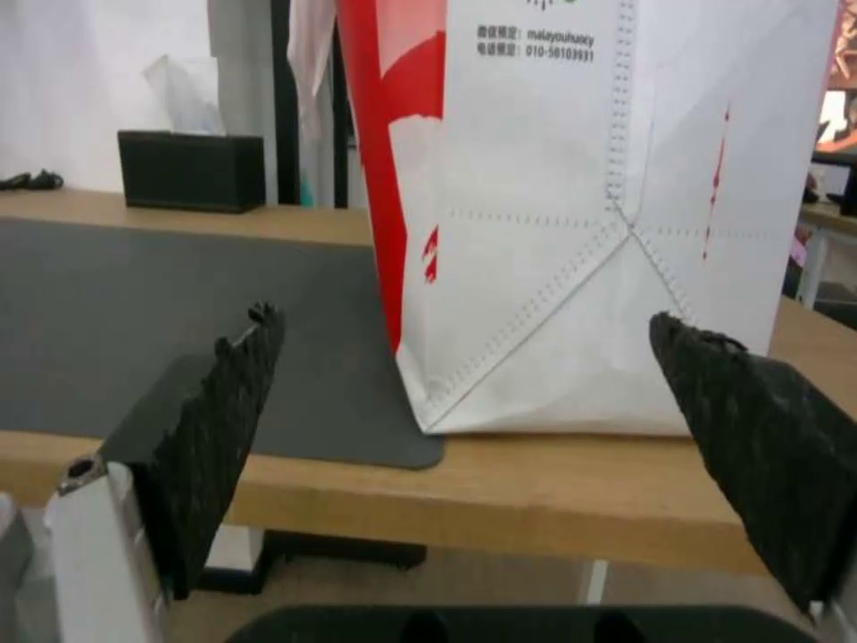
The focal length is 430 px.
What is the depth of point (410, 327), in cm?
25.9
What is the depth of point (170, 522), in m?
0.073
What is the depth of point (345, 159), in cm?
150.9
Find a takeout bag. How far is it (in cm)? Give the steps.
Location: (581, 222)
Endpoints: (371, 217), (797, 217)
Size in the image = 797 - 371 = 426 px
Real size ≈ 24.7 cm
Depth = focal length * real size / size in the image = 430 * 24.7 / 426 = 24.9 cm
